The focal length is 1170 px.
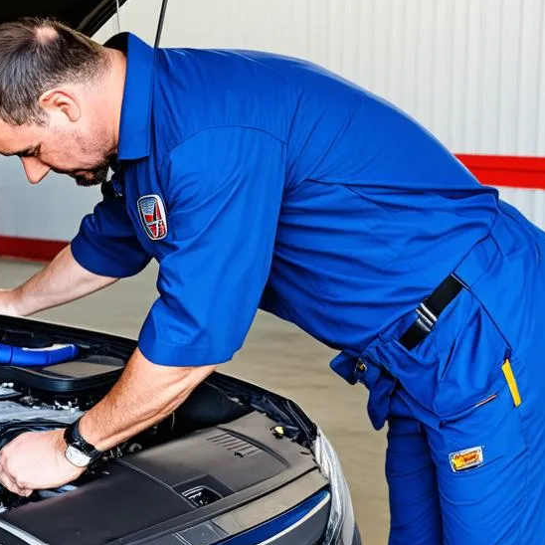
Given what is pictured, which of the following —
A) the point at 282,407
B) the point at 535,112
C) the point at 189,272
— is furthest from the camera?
the point at 535,112

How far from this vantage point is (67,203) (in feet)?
32.2

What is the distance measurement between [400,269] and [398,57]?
198 inches

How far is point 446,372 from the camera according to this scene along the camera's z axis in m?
1.99

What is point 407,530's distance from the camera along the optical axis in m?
2.24

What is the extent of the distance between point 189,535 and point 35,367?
35.8 inches

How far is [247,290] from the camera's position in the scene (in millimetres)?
1844

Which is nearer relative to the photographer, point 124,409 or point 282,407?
point 124,409

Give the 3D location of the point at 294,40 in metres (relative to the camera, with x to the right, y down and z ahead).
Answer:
(0.14, -1.50, 7.66)

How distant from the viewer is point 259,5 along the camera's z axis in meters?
7.94

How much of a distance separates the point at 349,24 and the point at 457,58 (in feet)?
3.19

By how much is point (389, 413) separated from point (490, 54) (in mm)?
4374

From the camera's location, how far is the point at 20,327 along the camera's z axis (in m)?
2.88

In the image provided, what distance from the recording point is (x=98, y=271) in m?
2.51

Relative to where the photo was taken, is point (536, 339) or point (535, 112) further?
point (535, 112)

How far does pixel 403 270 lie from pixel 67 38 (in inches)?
26.4

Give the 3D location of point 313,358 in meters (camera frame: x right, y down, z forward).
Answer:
(0.23, 0.47, 6.48)

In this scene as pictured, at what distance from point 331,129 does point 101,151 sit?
38 centimetres

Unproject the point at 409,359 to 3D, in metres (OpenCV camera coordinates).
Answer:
(0.23, 0.15, 2.01)

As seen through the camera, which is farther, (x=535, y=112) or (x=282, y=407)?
(x=535, y=112)

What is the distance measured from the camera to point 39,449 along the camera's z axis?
1.90m

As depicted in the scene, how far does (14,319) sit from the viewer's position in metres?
2.88

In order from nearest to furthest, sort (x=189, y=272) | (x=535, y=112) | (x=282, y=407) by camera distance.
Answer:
1. (x=189, y=272)
2. (x=282, y=407)
3. (x=535, y=112)
